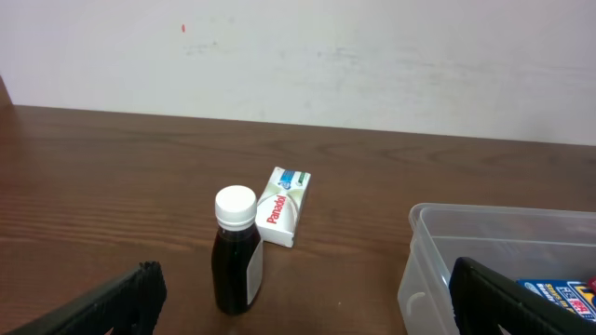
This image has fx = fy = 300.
In this image, is the white cap near x=235, y=198 narrower than 0.5 inches? no
I'd like to know which is nearer the camera: the bottle near x=237, y=255 or the container near x=533, y=243. the bottle
Exceeds 0.9 inches in width: the bottle near x=237, y=255? yes
